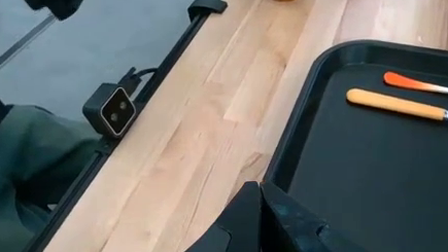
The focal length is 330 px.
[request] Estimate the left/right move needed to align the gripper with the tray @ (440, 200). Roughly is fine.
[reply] right: 7 in
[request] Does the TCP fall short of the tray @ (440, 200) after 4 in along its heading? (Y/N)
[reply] Y
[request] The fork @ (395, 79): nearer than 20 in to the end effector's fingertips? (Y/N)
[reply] Y
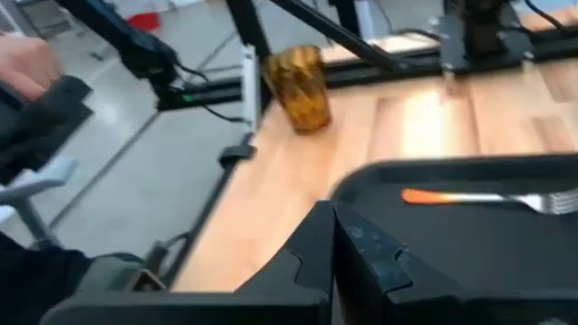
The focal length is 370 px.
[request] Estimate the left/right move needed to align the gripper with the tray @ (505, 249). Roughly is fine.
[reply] right: 7 in
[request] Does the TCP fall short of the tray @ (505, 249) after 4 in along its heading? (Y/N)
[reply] Y
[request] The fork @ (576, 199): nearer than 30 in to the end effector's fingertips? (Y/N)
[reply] Y
